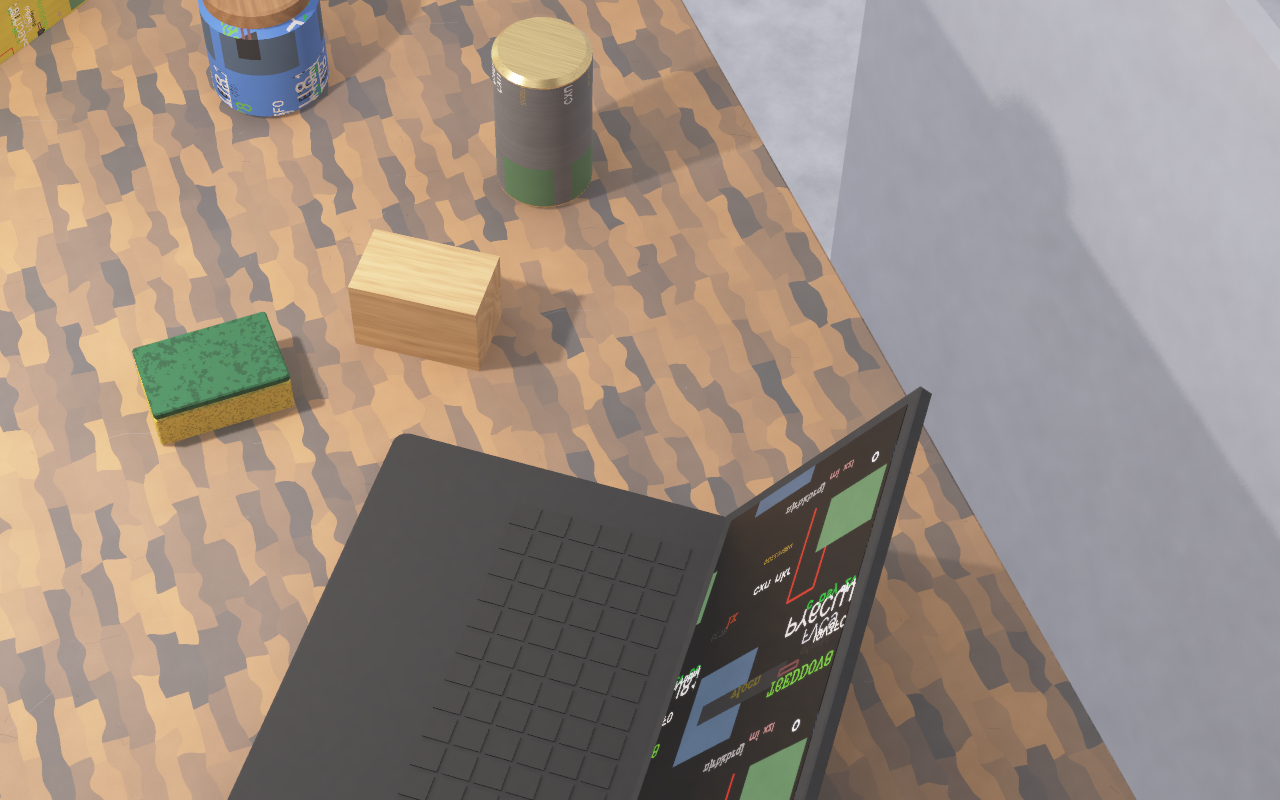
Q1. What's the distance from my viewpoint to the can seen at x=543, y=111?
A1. Somewhere near 142 centimetres.

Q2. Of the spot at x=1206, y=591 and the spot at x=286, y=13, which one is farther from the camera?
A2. The spot at x=1206, y=591 is deeper.

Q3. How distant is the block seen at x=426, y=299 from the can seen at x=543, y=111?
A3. They're about 15 centimetres apart.

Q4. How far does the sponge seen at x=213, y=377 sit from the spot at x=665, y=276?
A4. roughly 31 centimetres

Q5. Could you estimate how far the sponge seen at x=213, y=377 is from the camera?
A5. Looks like 137 centimetres.

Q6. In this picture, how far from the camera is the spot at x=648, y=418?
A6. Approximately 140 centimetres.

